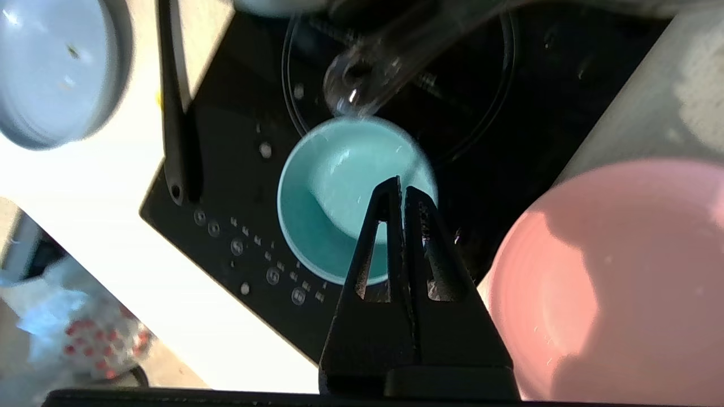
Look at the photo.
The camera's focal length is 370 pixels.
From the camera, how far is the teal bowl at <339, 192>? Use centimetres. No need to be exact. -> 29 cm
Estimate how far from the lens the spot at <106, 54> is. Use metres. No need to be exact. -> 0.33 m
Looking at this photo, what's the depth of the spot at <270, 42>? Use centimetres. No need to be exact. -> 30 cm
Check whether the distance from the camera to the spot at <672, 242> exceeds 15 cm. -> yes
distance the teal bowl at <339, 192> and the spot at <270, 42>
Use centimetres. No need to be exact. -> 14 cm
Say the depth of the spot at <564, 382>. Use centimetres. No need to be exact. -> 25 cm
